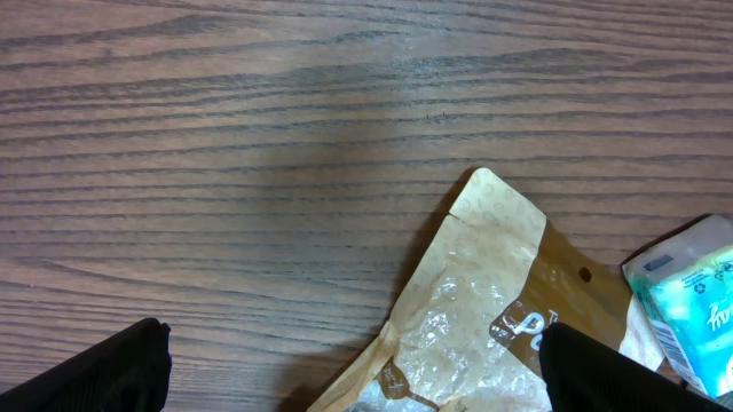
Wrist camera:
* **the small white barcode label lateral offset relative to the gripper:** 14.7 centimetres right
* **tool tip to the pale blue packet:** 15.8 centimetres
* **sensor-to-small white barcode label distance:** 17.9 centimetres
